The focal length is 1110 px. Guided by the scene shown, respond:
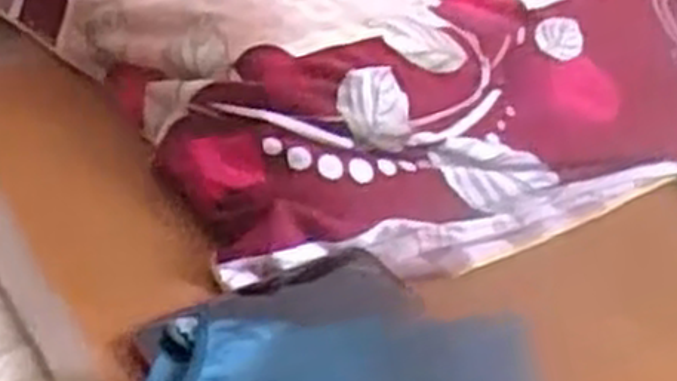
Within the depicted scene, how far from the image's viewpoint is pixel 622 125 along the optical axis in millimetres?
803

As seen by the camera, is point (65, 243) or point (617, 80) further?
point (617, 80)

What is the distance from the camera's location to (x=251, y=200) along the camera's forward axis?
0.688 metres

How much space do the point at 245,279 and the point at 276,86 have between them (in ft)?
0.422

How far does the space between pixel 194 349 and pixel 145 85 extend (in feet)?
0.902

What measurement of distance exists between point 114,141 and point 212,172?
0.108m

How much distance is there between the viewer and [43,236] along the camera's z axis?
748mm

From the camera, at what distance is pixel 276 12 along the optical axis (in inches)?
29.79

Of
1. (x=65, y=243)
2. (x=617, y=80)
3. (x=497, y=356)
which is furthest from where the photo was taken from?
(x=617, y=80)

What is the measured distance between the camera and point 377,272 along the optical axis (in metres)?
0.685

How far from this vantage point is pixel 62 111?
806mm

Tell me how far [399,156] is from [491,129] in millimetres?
72

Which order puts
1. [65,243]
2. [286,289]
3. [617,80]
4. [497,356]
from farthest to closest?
[617,80]
[65,243]
[286,289]
[497,356]

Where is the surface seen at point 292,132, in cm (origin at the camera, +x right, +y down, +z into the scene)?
(-2.9, -3.7, 70.0)

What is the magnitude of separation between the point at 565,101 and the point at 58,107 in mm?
367

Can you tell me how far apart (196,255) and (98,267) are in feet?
0.236

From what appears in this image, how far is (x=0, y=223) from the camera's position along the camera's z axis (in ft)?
2.229

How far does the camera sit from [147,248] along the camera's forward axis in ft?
2.331

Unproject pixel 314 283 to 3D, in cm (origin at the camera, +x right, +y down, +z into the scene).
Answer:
(-1.5, 5.6, 67.8)

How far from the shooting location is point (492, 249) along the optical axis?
71.8 cm

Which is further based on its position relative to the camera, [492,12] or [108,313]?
[492,12]

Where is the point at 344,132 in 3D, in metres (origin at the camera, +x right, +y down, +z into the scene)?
(0.004, -0.037, 0.709)
